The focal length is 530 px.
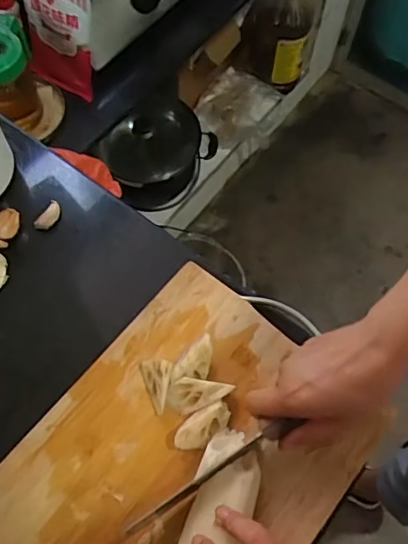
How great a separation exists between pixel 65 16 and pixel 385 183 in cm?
107.6

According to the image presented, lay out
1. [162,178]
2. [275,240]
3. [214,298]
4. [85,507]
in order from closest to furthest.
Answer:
1. [85,507]
2. [214,298]
3. [162,178]
4. [275,240]

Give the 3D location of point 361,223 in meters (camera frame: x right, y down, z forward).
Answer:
(0.432, -0.133, 1.474)

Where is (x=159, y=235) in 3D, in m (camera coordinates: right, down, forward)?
(-0.048, -0.039, 0.568)

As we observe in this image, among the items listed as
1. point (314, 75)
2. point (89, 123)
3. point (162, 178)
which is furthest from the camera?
point (314, 75)

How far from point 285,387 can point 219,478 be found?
0.289 ft

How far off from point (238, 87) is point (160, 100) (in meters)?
0.299

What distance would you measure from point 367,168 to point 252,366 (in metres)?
1.236

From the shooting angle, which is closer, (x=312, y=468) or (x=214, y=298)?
(x=312, y=468)

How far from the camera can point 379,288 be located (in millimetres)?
1459

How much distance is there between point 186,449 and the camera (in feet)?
1.437

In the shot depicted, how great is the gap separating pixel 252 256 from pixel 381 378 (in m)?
1.037

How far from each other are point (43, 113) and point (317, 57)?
3.248ft

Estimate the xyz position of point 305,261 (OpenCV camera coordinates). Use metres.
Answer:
(0.272, -0.026, 1.420)

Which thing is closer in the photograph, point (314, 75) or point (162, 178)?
point (162, 178)

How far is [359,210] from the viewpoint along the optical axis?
1495 millimetres

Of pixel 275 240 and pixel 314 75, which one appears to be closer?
pixel 275 240

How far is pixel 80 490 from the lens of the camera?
1.386ft

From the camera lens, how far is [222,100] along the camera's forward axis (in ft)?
4.568

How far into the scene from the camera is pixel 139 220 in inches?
22.28

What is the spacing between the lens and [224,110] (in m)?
1.326

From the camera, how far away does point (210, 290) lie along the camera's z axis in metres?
0.512

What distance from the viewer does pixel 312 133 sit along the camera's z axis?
1587mm
